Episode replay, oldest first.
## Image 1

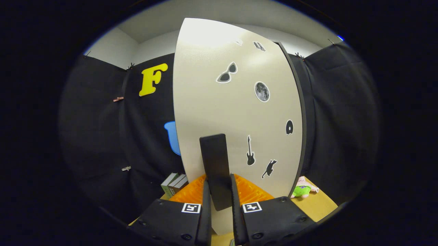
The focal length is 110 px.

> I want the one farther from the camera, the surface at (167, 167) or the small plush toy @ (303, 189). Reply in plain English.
Between the surface at (167, 167) and the small plush toy @ (303, 189), the more distant from the lens is the surface at (167, 167).
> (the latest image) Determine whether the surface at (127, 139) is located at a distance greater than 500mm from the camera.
Yes.
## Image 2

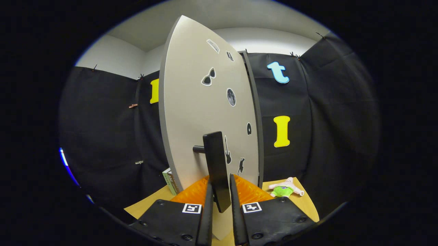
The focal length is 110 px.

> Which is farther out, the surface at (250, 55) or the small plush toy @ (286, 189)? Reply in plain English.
Of the surface at (250, 55) and the small plush toy @ (286, 189), the one with the larger depth is the surface at (250, 55).
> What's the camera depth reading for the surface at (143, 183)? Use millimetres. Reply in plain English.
Relative to the camera, the surface at (143, 183) sits at a depth of 791mm.
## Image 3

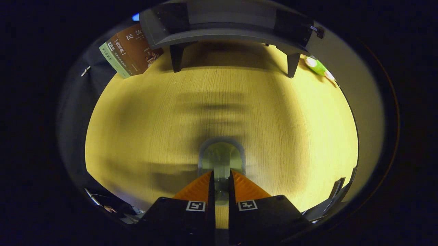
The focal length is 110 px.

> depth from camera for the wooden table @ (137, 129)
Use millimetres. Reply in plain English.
The wooden table @ (137, 129) has a depth from the camera of 189mm.
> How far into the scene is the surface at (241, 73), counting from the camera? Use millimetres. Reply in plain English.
By my estimate, the surface at (241, 73) is 254mm from the camera.
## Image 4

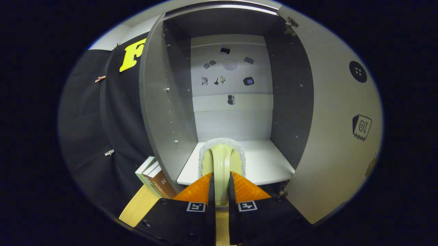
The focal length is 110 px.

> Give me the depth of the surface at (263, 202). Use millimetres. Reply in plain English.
The surface at (263, 202) is at a depth of 64mm.
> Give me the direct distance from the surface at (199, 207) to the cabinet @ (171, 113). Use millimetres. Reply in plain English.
The surface at (199, 207) and the cabinet @ (171, 113) sit about 265mm from each other.
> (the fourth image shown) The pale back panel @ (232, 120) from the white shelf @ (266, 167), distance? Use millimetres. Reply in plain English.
The distance separating the pale back panel @ (232, 120) and the white shelf @ (266, 167) is roughly 261mm.
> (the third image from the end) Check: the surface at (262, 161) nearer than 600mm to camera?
Yes.
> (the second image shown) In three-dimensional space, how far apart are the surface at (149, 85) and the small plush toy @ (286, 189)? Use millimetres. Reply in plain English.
Going straight from the surface at (149, 85) to the small plush toy @ (286, 189) covers 1405mm.
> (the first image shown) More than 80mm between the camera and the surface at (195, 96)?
Yes.
